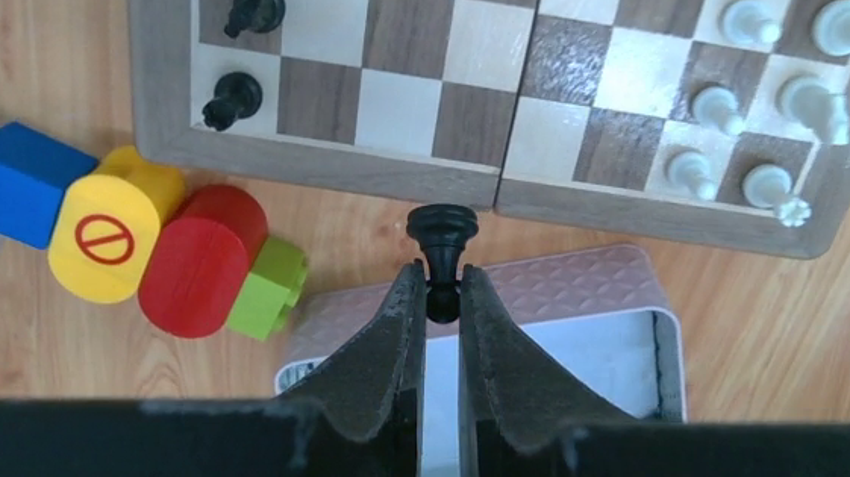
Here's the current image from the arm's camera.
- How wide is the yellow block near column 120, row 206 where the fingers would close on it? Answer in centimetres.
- 3.8 cm
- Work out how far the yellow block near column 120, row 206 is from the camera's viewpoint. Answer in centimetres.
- 25.9 cm
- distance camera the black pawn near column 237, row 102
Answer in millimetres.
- 233 mm
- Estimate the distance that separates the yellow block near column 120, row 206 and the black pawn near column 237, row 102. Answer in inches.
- 2.8 in
